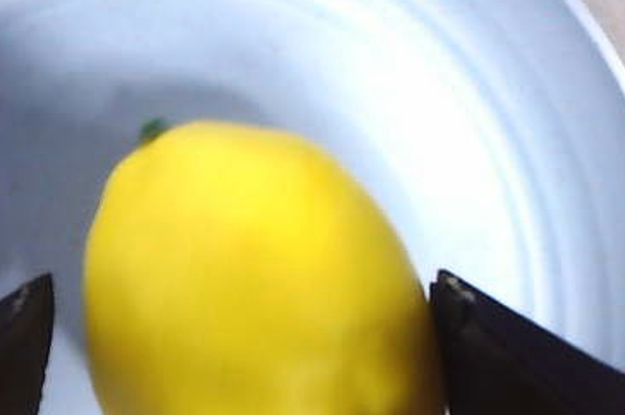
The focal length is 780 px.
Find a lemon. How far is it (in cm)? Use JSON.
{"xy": [268, 379], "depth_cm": 11.1}
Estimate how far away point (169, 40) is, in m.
0.20
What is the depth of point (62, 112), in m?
0.20
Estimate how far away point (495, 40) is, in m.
0.19
